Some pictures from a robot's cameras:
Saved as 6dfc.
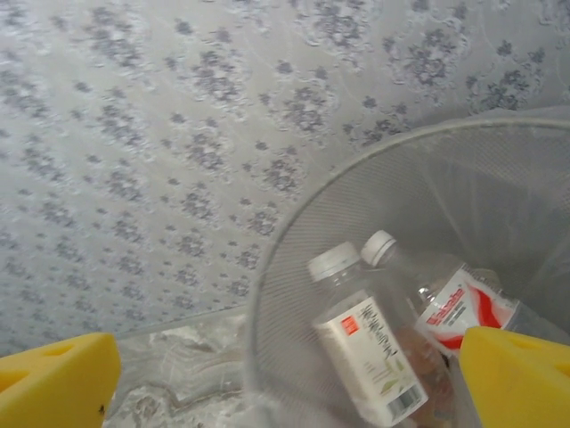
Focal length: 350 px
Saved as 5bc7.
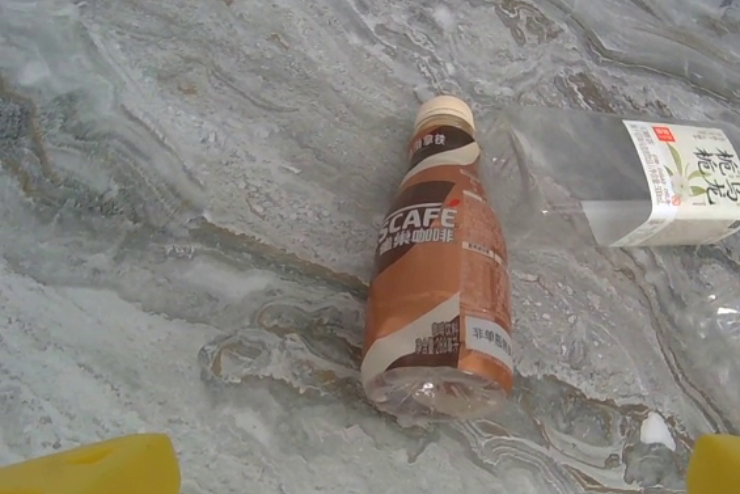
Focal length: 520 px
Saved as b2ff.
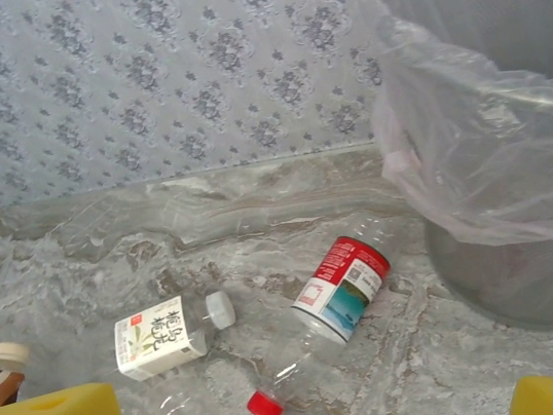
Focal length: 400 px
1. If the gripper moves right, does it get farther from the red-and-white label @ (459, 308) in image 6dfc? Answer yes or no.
No.
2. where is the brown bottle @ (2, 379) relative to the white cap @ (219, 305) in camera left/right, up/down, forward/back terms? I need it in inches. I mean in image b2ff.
Left 8.1 inches, then down 2.7 inches, then back 1.6 inches.
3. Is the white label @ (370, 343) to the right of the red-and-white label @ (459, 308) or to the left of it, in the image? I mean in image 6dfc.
Left.
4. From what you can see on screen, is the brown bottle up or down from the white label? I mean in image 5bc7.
Down.
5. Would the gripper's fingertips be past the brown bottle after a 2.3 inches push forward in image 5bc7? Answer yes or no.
No.
